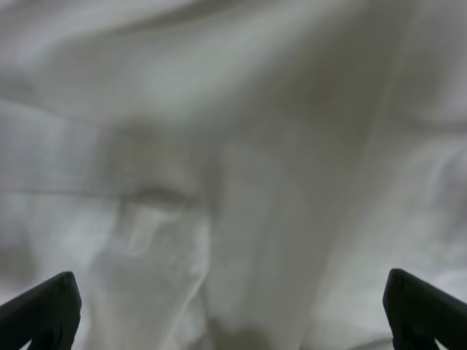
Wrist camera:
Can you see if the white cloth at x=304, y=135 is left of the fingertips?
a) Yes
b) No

b)

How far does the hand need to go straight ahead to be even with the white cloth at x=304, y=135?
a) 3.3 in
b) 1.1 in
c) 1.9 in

a)

